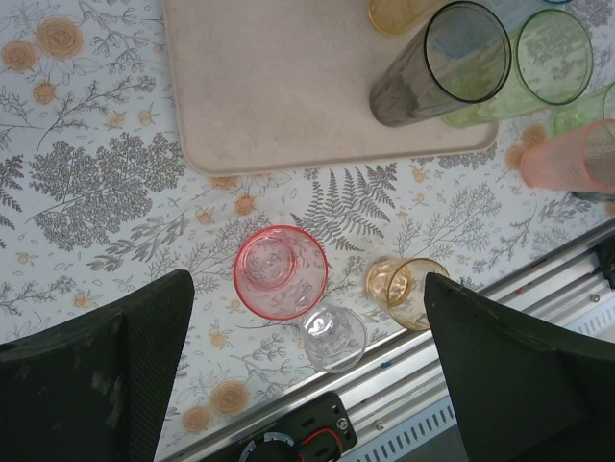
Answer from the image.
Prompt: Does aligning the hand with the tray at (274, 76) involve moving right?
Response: No.

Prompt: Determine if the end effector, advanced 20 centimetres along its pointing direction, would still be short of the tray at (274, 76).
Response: Yes.

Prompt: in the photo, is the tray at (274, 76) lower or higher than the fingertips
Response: Higher.

